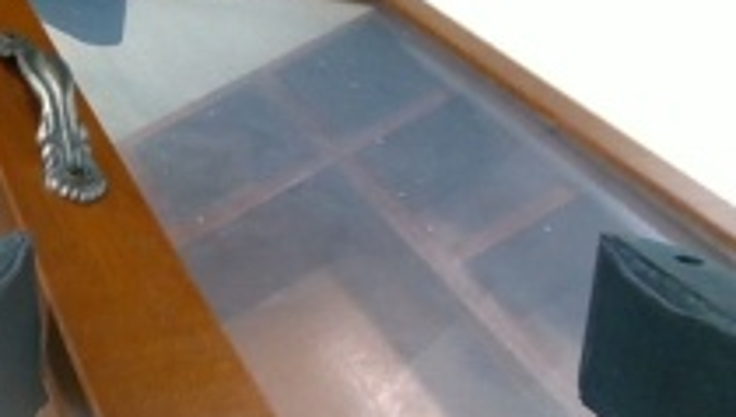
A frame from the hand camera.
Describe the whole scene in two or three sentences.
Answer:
A wooden drawer with an ornate silver-coloured metal handle on its front is open, showing a flat bottom with a pattern of bluish-grey rectangles separated by pale pinkish lines. Two dark gripper fingers reach in from the left and right edges, and a bit of something blue shows at the top left. The area beyond the drawer's far side is bright white.
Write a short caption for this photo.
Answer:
Open wooden drawer with an ornate handle
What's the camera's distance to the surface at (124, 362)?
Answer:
106 millimetres.
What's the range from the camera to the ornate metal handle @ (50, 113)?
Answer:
162 millimetres.
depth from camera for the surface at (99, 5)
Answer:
231 millimetres.
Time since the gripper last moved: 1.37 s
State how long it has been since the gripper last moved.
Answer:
It has been 1.37 s since the gripper last moved.
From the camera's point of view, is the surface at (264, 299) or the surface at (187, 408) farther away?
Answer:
The surface at (264, 299).
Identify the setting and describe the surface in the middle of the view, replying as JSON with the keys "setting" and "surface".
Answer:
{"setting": "inside an open wooden drawer", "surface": "flat drawer bottom with bluish-grey rectangles and pale pinkish lines"}
